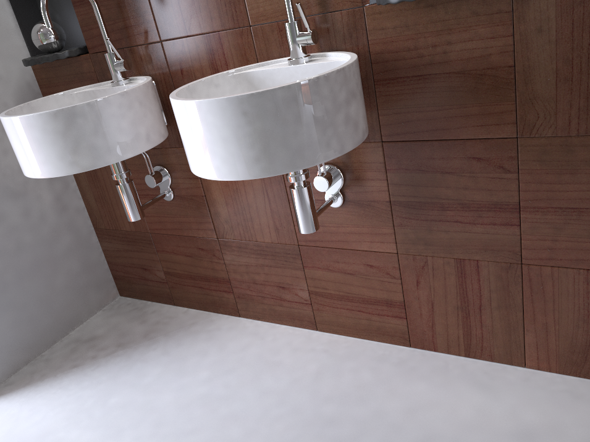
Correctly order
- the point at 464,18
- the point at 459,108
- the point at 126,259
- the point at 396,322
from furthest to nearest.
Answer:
1. the point at 126,259
2. the point at 396,322
3. the point at 459,108
4. the point at 464,18

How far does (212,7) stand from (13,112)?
640 millimetres

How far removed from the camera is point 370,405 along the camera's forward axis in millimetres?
1429

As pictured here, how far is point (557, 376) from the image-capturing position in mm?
1393

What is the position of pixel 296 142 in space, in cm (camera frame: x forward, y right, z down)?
(105, 0, -15)

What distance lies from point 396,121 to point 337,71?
1.00ft

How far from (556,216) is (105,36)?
130cm

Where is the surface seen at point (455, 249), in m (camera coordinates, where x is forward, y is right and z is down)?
(1.39, 0.41, 0.07)

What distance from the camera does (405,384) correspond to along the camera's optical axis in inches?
58.0

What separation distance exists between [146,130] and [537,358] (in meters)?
1.19

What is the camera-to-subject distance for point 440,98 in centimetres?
124

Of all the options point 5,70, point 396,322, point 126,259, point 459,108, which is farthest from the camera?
point 126,259

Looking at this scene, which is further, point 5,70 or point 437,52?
point 5,70

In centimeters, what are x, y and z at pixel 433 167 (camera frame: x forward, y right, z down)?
(132, 33, -13)

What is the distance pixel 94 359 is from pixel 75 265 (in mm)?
397

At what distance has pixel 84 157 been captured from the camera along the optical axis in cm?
139

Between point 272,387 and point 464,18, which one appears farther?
point 272,387

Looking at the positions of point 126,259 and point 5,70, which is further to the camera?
point 126,259

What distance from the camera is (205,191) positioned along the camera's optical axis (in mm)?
1747

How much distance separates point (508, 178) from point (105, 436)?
126 centimetres

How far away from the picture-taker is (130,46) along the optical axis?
1.65 m

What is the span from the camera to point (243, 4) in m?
1.38

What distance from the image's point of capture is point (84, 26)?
1.69m
